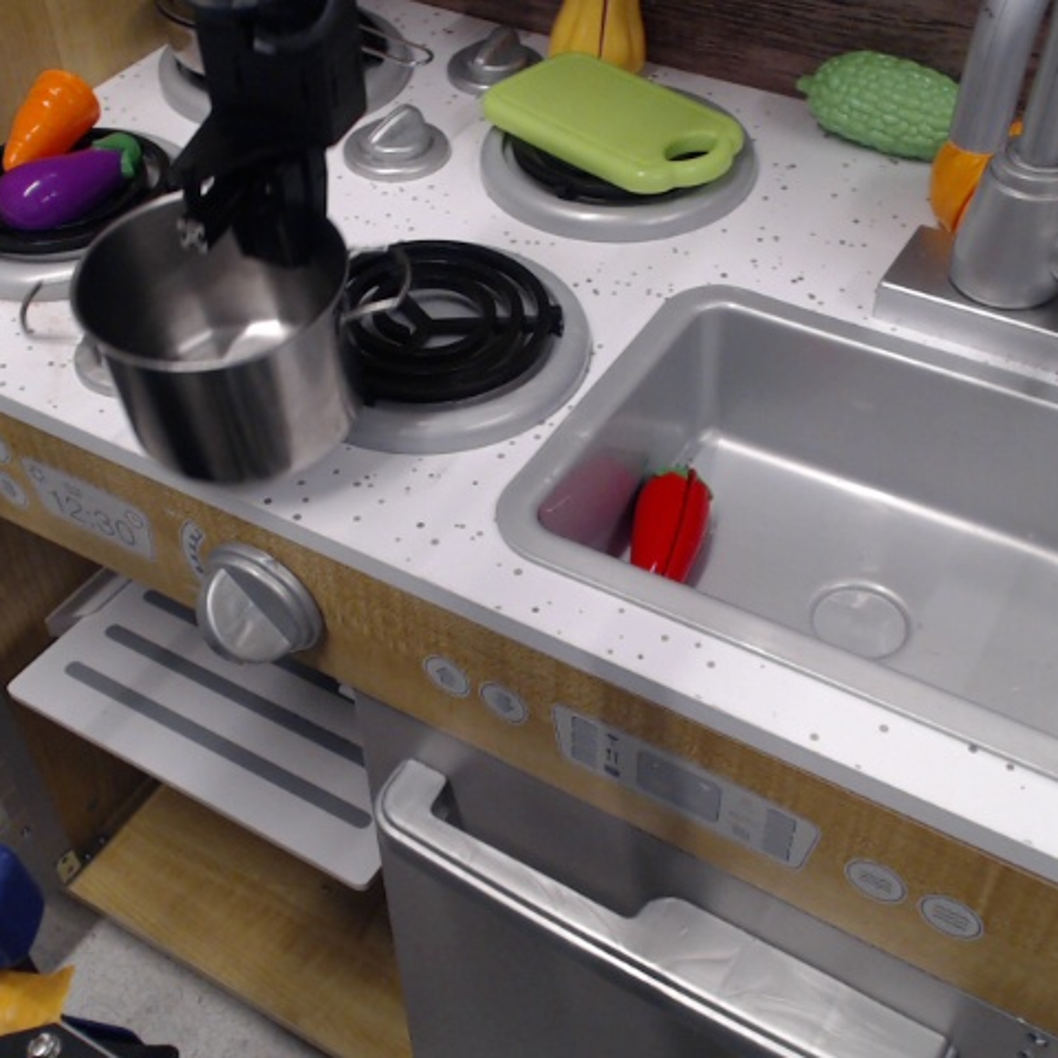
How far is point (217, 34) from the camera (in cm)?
43.2
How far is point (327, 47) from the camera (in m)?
0.42
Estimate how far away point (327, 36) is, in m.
0.42
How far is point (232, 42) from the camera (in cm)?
43.2
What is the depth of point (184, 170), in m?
0.43
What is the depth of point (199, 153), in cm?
44.0
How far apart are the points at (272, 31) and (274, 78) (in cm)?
1.7
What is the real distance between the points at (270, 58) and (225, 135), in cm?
3.1
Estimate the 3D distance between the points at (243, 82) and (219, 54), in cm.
1.1
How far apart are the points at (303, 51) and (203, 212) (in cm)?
6.3
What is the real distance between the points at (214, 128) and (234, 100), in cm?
1.2
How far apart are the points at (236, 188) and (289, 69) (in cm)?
4.7
